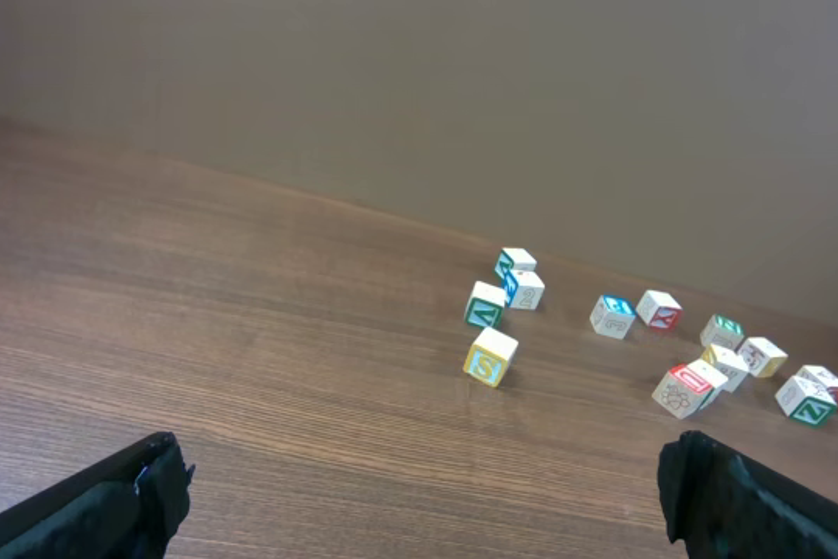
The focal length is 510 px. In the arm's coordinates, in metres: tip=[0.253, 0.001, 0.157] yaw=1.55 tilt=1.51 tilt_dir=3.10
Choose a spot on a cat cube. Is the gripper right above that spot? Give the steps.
Cat cube: pixel (494, 348)
Going straight down, the gripper lands: below the image
Error right in the image ≈ 0.091 m
Error up in the image ≈ 0.243 m
Image right, in the arm's axes = (cos(yaw), sin(yaw)) = (cos(1.55), sin(1.55)) = (0.021, 1.000)
Image up, in the arm's axes = (-sin(yaw), cos(yaw)) = (-1.000, 0.021)
Move = error right * image right + error up * image up = 0.091 * (0.021, 1.000) + 0.243 * (-1.000, 0.021) = (-0.241, 0.096) m
New position = tip + move = (0.253, 0.001) + (-0.241, 0.096) = (0.012, 0.097) m
Distance to move = sqrt((-0.241)^2 + 0.096^2) = 0.259 m
Lined up (within 0.02 m)? 0.259 >= 0.02, so no
